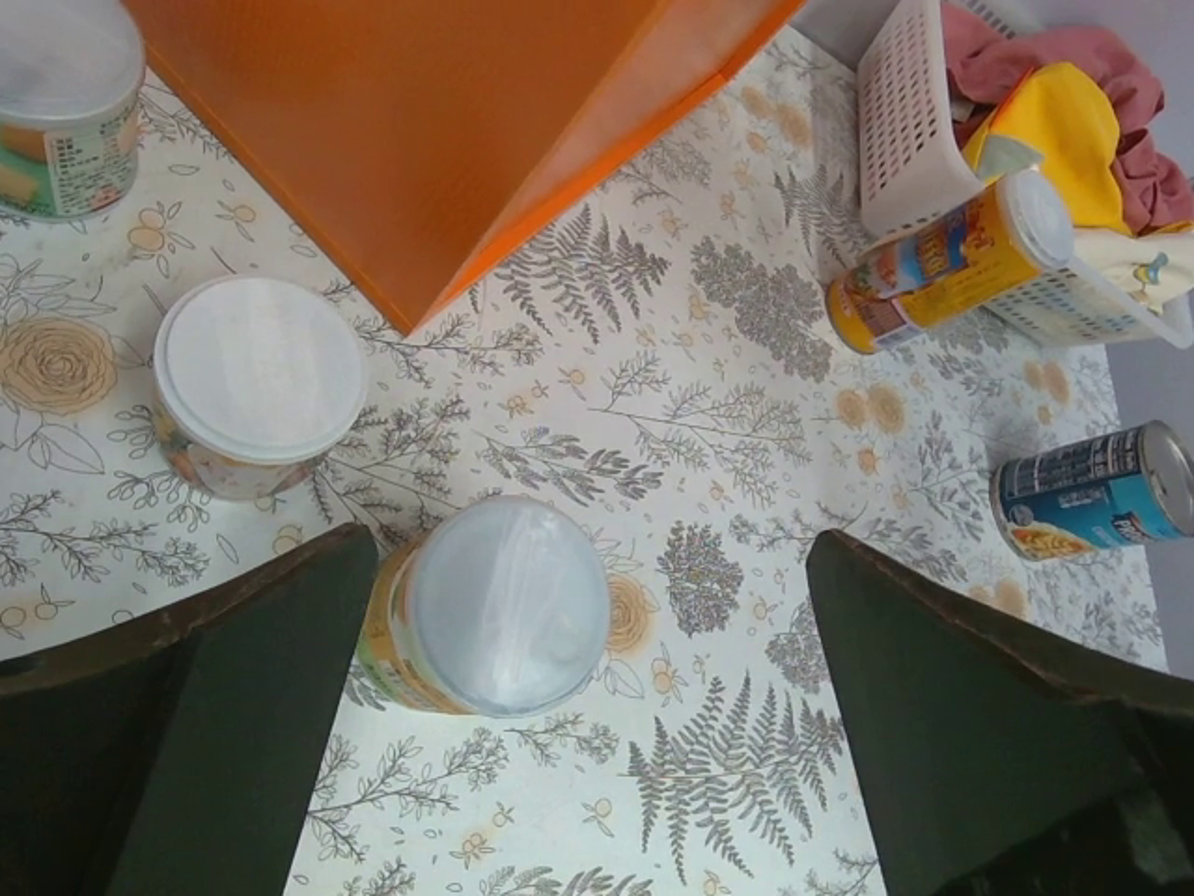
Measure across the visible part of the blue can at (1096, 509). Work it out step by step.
Physical span: about 8.2 cm
Endpoints: (1085, 439), (1103, 549)
Apparent span = sqrt((1103 - 1085)^2 + (549 - 439)^2) = 111 px
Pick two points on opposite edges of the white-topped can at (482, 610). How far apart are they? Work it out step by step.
Physical span: about 7.3 cm
Endpoints: (422, 536), (558, 702)
Apparent span = sqrt((558 - 422)^2 + (702 - 536)^2) = 215 px
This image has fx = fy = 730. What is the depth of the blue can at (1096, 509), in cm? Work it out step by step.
Depth = focal length * physical span / apparent span = 730 * 8.2 / 111 = 53.9 cm
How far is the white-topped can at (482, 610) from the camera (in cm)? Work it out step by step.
Depth = focal length * physical span / apparent span = 730 * 7.3 / 215 = 24.8 cm
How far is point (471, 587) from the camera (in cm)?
24.0
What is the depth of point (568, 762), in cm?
33.2
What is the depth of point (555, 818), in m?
0.32
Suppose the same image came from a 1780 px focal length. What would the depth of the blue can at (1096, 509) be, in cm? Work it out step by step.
Depth = focal length * physical span / apparent span = 1780 * 8.2 / 111 = 131.5 cm
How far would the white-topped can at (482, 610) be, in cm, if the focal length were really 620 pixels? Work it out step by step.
Depth = focal length * physical span / apparent span = 620 * 7.3 / 215 = 21.1 cm
